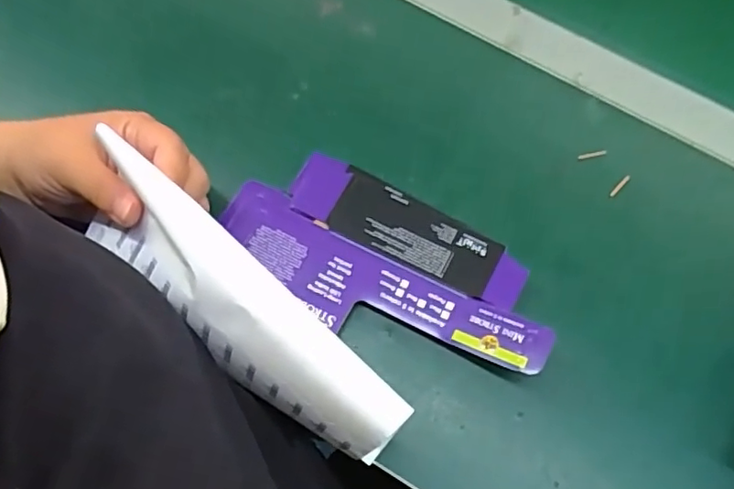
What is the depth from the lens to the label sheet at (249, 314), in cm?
31.0
